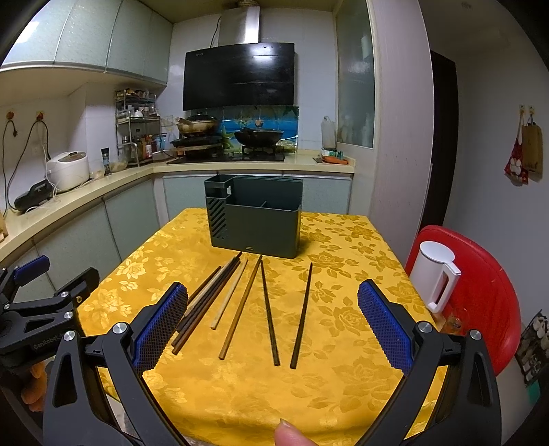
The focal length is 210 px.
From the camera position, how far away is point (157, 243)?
51.2 cm

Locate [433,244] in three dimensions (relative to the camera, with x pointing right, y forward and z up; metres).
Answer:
(0.531, 0.549, -0.064)

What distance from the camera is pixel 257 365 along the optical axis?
22.8 centimetres

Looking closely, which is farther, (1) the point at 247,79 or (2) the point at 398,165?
(1) the point at 247,79

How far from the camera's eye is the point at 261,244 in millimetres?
469

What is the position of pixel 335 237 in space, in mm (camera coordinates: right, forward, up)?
(171, 559, -33)

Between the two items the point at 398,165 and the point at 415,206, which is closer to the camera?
the point at 398,165

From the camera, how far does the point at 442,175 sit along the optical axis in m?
1.481

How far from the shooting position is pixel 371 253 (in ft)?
1.569

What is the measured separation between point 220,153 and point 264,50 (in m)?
0.858

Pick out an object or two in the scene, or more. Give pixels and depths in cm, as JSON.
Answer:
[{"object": "dark green utensil holder", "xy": [257, 220], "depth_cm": 44.4}, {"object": "tabletop", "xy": [360, 387], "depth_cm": 18.7}, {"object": "white jug", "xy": [434, 274], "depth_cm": 48.4}]

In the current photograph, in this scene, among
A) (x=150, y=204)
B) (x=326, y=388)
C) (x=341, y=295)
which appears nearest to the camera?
(x=326, y=388)

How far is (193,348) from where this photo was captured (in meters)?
0.245

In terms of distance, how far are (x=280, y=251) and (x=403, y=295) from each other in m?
0.279

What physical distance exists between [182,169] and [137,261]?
32.79 inches

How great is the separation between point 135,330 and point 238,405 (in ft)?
0.644

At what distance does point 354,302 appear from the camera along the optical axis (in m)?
0.334

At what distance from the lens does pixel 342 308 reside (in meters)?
0.322
